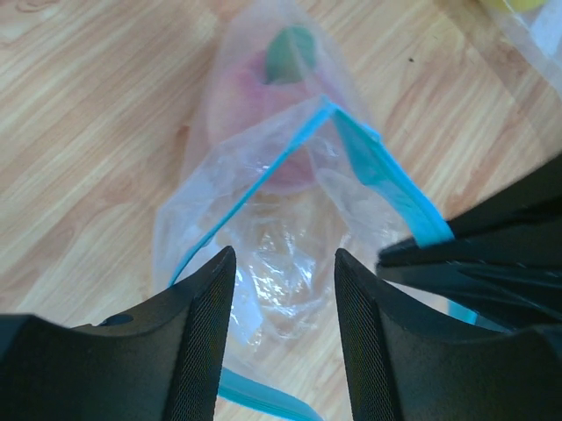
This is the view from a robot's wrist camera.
the point at (506, 200) z-depth (m): 0.102
depth reading for the point at (427, 270) (m): 0.121
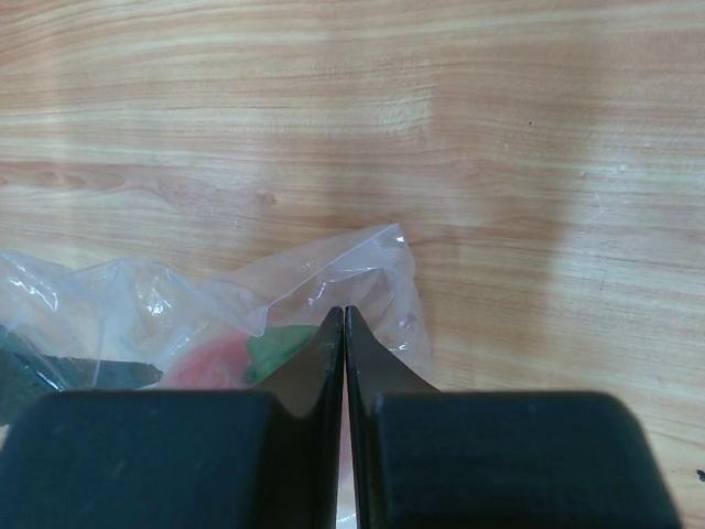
the point at (65, 218) z-depth (m): 0.226
depth reading for the point at (470, 155) (m): 0.143
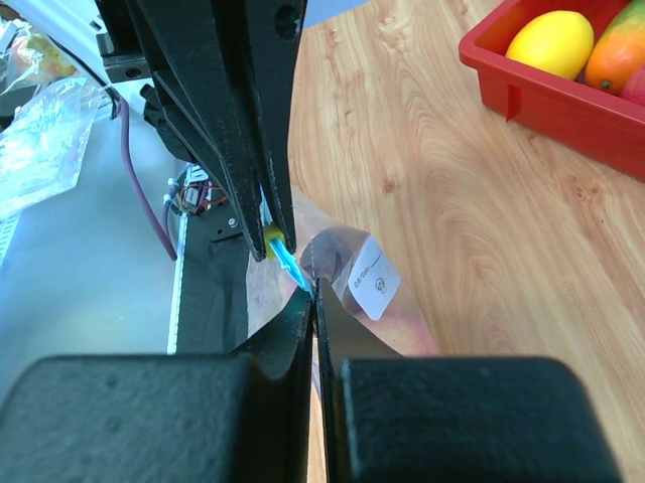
the point at (300, 106) z-depth (m): 0.519
depth reading for the point at (261, 149) (m): 0.131
